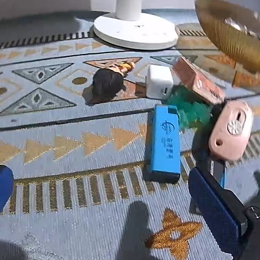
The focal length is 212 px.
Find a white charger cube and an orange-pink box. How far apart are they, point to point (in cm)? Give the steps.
White charger cube: at (159, 82), depth: about 21.4 cm
Orange-pink box: at (198, 81), depth: about 18.7 cm
Difference in the image plane: about 3.2 cm
Depth difference = 21.4 - 18.7 = 2.7 cm
Straight-line distance = sqrt(difference in the image plane^2 + depth difference^2) = sqrt(3.2^2 + 2.7^2) = 4.2 cm
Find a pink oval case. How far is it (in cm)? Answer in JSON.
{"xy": [230, 129], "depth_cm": 15.3}
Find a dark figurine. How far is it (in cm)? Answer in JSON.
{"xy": [109, 81], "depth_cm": 20.9}
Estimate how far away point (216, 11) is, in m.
0.382
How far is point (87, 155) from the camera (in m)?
0.172
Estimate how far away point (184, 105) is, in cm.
19.9
